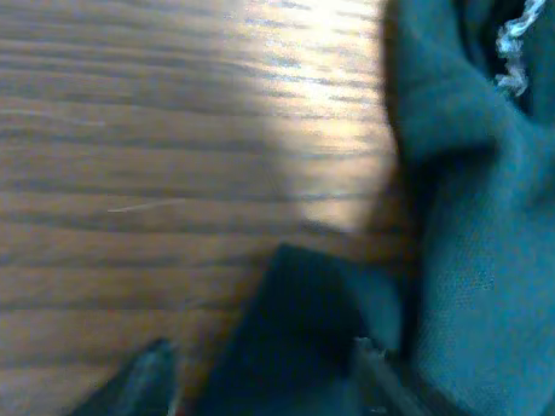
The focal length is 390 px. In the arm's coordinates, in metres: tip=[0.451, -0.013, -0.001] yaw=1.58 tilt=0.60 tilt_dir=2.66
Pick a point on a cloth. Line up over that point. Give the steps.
Cloth: at (516, 325)
Spot straight below the gripper: (254, 350)
Error right in the image ≈ 0.062 m
Error up in the image ≈ 0.006 m
Image right, in the arm's axes = (cos(yaw), sin(yaw)) = (cos(1.58), sin(1.58)) = (-0.009, 1.000)
Image up, in the arm's axes = (-sin(yaw), cos(yaw)) = (-1.000, -0.009)
Move = error right × image right + error up × image up = 0.062 × (-0.009, 1.000) + 0.006 × (-1.000, -0.009) = (-0.007, 0.062) m
Target = tip + move = (0.451, -0.013) + (-0.007, 0.062) = (0.444, 0.049) m
Distance to move = √((-0.007)² + 0.062²) = 0.062 m
Lined up already (within 0.02 m)? 0.062 ≥ 0.02, so no
